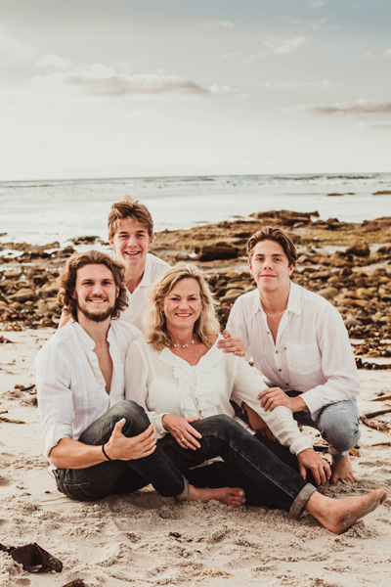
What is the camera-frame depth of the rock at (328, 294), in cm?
1045.3
